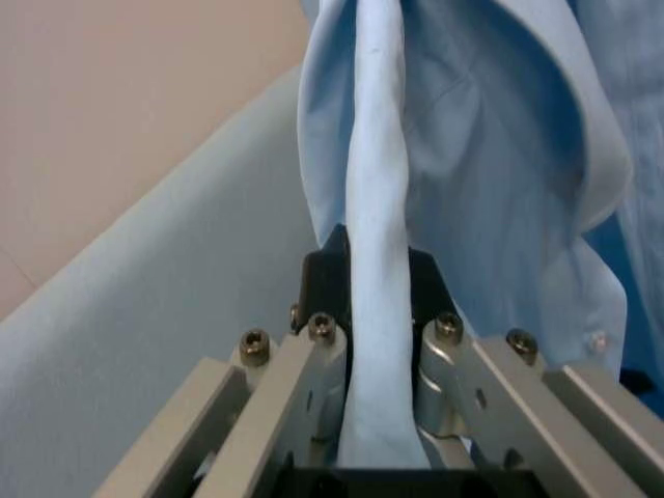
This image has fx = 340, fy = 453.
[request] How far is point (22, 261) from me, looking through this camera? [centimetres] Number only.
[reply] 42.2
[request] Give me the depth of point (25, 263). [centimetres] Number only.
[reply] 42.3
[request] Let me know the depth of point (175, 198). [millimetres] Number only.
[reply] 474
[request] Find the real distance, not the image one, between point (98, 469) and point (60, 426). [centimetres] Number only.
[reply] 5.6
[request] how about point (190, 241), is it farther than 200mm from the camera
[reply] yes
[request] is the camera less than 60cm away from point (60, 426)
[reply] yes
